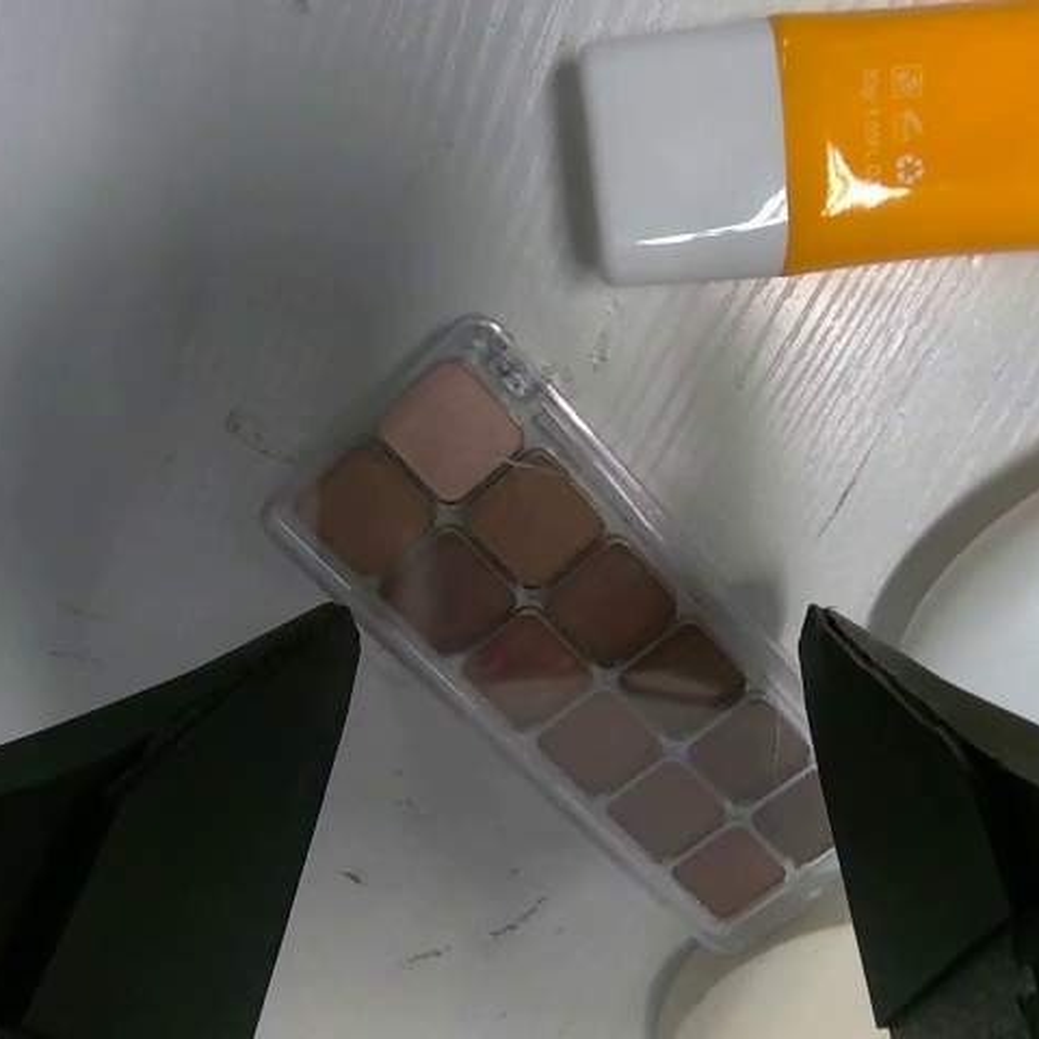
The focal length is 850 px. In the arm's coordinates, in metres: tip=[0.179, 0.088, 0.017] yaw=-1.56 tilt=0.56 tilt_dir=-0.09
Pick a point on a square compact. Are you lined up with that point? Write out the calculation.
Square compact: pixel (464, 514)
Where the gripper would land: (574, 607)
Offset right in the picture ~ -0.020 m
Offset up in the picture ~ 0.018 m
Picture right, in the arm's axes = (cos(yaw), sin(yaw)) = (cos(-1.56), sin(-1.56)) = (0.011, -1.000)
Picture up, in the arm's axes = (-sin(yaw), cos(yaw)) = (1.000, 0.011)
Move = offset right * picture right + offset up * picture up = -0.020 * (0.011, -1.000) + 0.018 * (1.000, 0.011) = (0.018, 0.020) m
Target = tip + move = (0.179, 0.088) + (0.018, 0.020) = (0.197, 0.108) m
Length of the move = sqrt(0.018**2 + 0.020**2) = 0.027 m
Lined up (within 0.02 m)? 0.027 >= 0.02, so no
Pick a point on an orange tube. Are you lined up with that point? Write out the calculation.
Orange tube: pixel (968, 128)
Where the gripper would land: (574, 607)
Offset right in the picture ~ 0.055 m
Offset up in the picture ~ 0.080 m
Picture right, in the arm's axes = (cos(yaw), sin(yaw)) = (cos(-1.56), sin(-1.56)) = (0.011, -1.000)
Picture up, in the arm's axes = (-sin(yaw), cos(yaw)) = (1.000, 0.011)
Move = offset right * picture right + offset up * picture up = 0.055 * (0.011, -1.000) + 0.080 * (1.000, 0.011) = (0.081, -0.054) m
Target = tip + move = (0.179, 0.088) + (0.081, -0.054) = (0.260, 0.034) m
Length of the move = sqrt(0.081**2 + (-0.054)**2) = 0.097 m
Lined up (within 0.02 m)? 0.097 >= 0.02, so no
